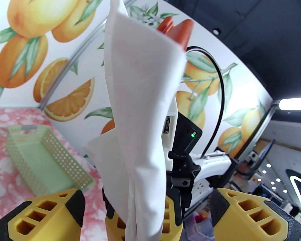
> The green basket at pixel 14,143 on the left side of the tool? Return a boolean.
true
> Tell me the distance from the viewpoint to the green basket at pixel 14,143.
about 0.319 meters
